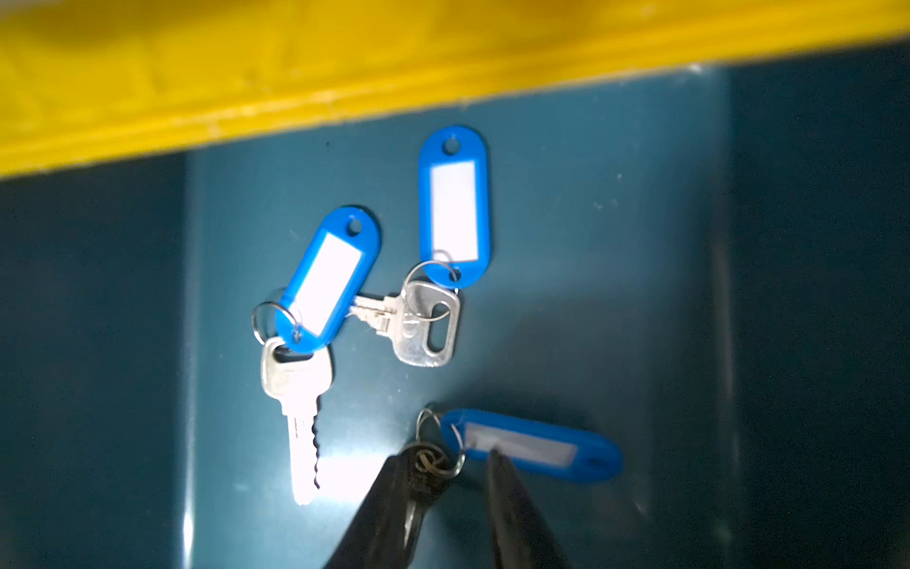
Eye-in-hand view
1. How long is the blue tag at [453, 152], measured along its longest visible side (m)?
About 0.052 metres.
2. Determine whether the blue tag at [453, 152] is wider than 0.057 metres. Reply YES or NO.
NO.
3. How wide do my fingers need to spread to hold the blue-tagged key at [342, 250] (m)?
About 0.022 metres.
4. camera to the blue-tagged key at [342, 250] distance pls
Use m.
About 0.112 metres.
